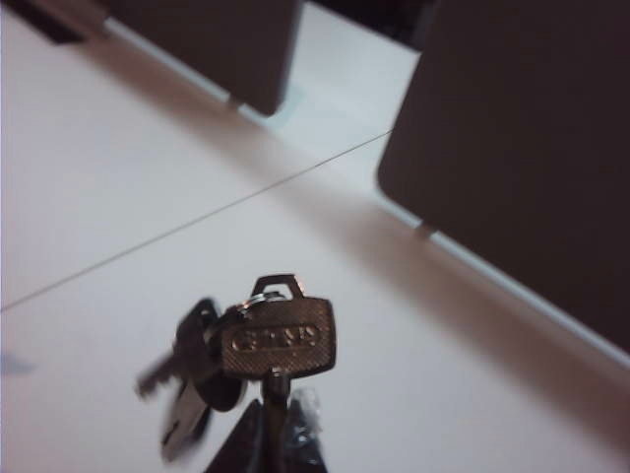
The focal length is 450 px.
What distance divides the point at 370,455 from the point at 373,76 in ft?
2.92

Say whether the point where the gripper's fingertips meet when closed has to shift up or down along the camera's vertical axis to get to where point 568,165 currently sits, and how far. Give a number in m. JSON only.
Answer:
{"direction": "up", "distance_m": 0.111}

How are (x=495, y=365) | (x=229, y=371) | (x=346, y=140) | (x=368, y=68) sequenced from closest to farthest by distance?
(x=229, y=371) < (x=495, y=365) < (x=346, y=140) < (x=368, y=68)

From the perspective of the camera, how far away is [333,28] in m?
1.28

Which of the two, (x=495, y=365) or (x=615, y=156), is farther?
(x=495, y=365)

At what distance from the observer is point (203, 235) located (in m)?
0.53

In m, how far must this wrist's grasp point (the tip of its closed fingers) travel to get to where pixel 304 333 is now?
0.02

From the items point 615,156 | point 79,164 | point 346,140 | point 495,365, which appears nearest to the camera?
point 615,156

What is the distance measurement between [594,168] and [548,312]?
7.82 inches

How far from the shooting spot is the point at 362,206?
650 millimetres

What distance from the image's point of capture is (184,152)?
2.121 ft

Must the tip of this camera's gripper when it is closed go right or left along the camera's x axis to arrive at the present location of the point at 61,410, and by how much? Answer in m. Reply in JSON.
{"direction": "left", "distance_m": 0.191}

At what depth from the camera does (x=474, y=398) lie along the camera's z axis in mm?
446

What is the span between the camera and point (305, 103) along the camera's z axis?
2.830 ft

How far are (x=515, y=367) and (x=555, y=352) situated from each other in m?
0.07

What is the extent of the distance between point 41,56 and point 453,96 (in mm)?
690

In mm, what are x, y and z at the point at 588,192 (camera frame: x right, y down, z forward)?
(282, -45, 475)

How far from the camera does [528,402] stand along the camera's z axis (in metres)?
0.46

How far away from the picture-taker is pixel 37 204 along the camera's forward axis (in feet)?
1.65

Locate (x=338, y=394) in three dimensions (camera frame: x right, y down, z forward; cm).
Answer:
(1.6, 14.7, 41.3)

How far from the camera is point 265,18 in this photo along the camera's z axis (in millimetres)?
641

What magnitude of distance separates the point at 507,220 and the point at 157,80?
0.62 metres

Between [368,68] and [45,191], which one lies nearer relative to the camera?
[45,191]

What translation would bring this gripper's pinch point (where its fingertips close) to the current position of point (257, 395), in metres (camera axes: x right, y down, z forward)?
(-0.046, 0.103, 0.297)

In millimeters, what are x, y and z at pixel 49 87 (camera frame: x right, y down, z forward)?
(-419, -229, 695)

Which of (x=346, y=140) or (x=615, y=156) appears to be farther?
(x=346, y=140)

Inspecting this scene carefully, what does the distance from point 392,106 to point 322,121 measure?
207 mm
